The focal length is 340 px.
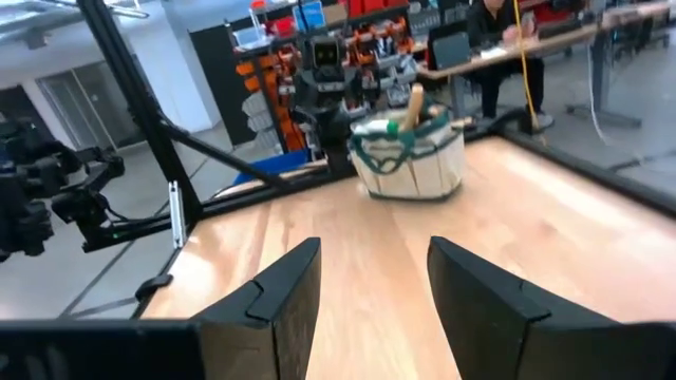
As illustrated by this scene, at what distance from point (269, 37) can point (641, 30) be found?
2.79m

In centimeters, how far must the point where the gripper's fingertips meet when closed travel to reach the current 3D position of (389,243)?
42.3

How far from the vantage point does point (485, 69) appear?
2.87m

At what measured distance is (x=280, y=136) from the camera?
9.607 ft

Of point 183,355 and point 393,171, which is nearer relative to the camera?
point 183,355

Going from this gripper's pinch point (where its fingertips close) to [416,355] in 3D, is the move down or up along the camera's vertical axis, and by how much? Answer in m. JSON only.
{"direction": "down", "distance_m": 0.144}

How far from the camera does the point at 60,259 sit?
3.08 m

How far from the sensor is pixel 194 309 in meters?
0.50

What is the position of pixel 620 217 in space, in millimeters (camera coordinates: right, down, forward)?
(361, 32, 435)

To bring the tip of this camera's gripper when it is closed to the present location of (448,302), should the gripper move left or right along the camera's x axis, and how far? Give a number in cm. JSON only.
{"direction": "right", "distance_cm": 1.8}

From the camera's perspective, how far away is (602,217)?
17.49 inches

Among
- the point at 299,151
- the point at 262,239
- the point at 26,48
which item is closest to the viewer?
the point at 262,239

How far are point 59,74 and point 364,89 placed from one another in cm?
603.8

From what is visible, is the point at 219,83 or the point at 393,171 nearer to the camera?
the point at 393,171

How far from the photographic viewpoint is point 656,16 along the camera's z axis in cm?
237.0

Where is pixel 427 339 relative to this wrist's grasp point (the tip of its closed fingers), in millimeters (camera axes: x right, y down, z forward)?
(80, 133, 244)

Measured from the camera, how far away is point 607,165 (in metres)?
2.17

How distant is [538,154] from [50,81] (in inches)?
249.52

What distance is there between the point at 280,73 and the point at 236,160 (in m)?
2.09

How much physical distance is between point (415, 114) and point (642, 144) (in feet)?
8.47

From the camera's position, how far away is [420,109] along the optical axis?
1.826ft

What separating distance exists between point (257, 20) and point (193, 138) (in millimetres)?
3102

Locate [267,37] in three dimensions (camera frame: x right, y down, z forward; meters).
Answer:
(-0.581, -1.254, 2.738)

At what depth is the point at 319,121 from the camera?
2.365 ft

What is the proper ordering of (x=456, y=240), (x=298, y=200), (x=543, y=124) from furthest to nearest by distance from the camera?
(x=543, y=124) > (x=298, y=200) > (x=456, y=240)

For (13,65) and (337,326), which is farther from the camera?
(13,65)

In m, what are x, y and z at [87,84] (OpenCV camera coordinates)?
(-3.697, -1.585, 4.947)
